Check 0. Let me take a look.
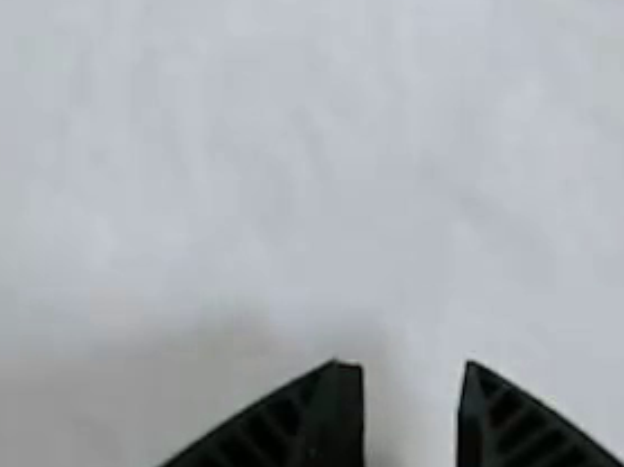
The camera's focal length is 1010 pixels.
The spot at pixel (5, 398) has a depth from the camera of 15 centimeters.
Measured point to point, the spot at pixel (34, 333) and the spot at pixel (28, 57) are 4 centimeters apart.
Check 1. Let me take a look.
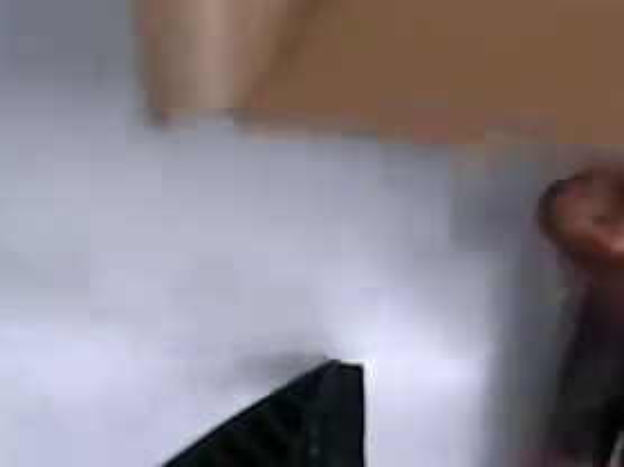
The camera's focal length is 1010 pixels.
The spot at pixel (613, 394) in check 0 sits 14 centimeters from the camera.
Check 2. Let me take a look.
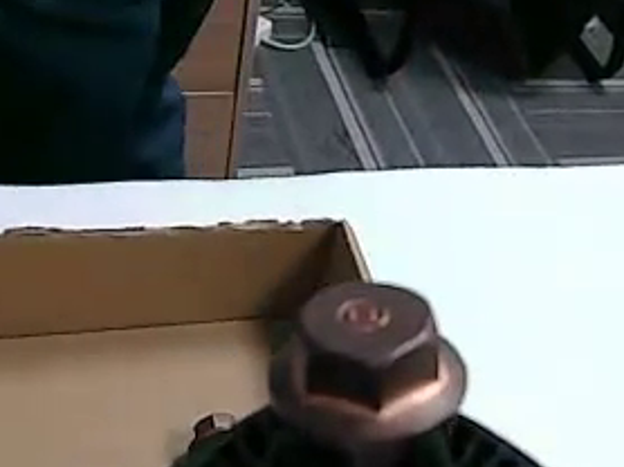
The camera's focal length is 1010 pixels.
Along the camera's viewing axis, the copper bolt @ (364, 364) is 11 centimeters out.
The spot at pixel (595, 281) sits 46 centimeters from the camera.
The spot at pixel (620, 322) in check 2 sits 44 centimeters from the camera.
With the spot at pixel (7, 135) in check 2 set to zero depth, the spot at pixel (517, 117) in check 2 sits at 116 centimeters.
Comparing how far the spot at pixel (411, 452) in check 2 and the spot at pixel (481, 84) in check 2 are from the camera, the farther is the spot at pixel (481, 84) in check 2.
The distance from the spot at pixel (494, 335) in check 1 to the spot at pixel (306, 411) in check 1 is 3 centimeters.
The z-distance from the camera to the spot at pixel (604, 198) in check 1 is 12 centimeters.
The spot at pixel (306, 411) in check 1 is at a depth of 12 centimeters.
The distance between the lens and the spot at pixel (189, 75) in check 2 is 156 centimeters.
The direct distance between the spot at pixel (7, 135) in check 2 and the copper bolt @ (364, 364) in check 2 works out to 60 centimeters.
